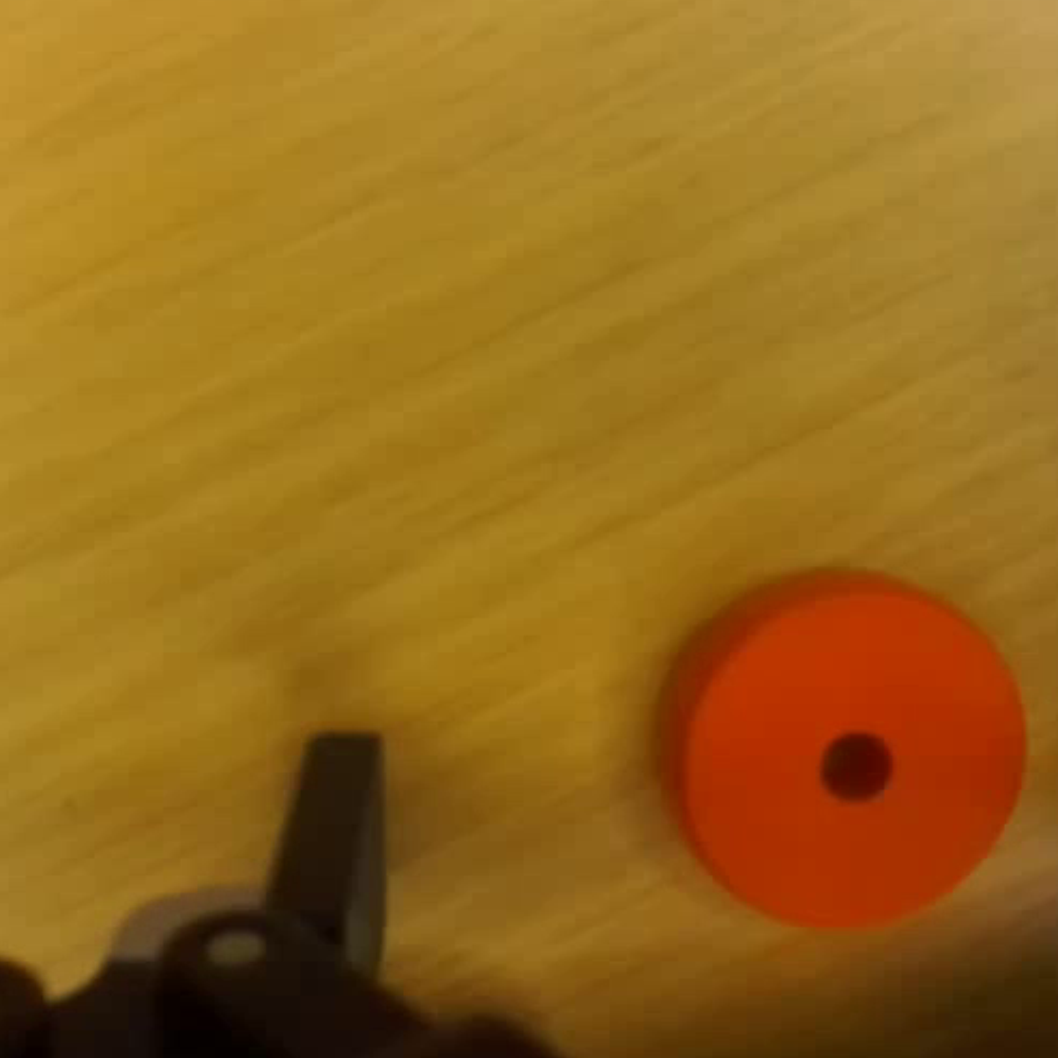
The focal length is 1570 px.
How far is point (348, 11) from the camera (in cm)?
14.8
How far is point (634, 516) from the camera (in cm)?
16.0
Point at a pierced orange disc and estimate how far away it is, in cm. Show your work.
Pixel: (844, 698)
Opposite edges: (670, 750), (1024, 750)
Size in pixels = 1024 − 670 = 354 px
True size ≈ 3.6 cm
Depth = focal length × true size ÷ size in pixels = 1570 × 3.6 ÷ 354 = 16.0 cm
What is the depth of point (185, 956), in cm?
11.3
